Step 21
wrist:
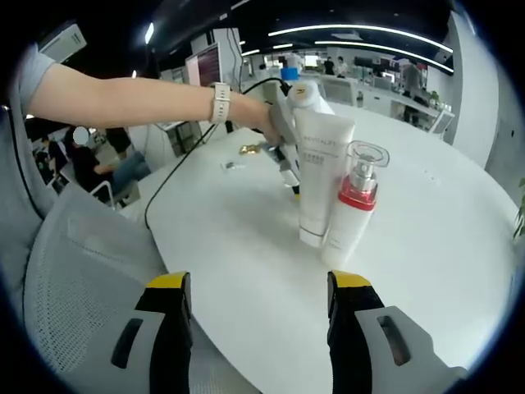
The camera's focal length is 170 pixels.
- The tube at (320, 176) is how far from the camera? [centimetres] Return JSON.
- {"value_cm": 17.1}
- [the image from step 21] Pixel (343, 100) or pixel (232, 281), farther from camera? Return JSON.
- {"value": "pixel (343, 100)"}
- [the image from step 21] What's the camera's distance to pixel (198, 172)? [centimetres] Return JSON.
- {"value_cm": 45.6}
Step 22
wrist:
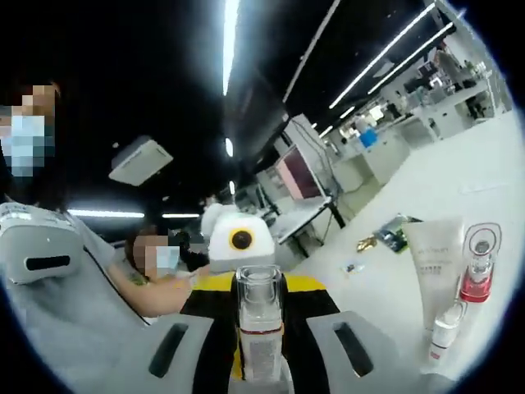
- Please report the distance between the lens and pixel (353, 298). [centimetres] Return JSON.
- {"value_cm": 27.3}
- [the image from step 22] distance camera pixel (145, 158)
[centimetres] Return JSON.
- {"value_cm": 228.4}
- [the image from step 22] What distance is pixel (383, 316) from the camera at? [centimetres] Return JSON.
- {"value_cm": 18.1}
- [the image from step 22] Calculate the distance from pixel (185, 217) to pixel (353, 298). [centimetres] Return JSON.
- {"value_cm": 502.2}
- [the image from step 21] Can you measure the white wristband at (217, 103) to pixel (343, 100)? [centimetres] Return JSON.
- {"value_cm": 198.0}
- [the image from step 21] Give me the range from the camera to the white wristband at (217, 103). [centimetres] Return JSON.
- {"value_cm": 20.7}
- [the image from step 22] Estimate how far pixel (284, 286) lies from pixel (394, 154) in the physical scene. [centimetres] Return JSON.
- {"value_cm": 268.2}
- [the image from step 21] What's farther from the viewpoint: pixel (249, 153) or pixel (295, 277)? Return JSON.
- {"value": "pixel (249, 153)"}
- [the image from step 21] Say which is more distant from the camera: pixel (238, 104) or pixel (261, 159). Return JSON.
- {"value": "pixel (261, 159)"}
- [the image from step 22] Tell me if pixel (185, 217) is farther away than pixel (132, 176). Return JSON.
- {"value": true}
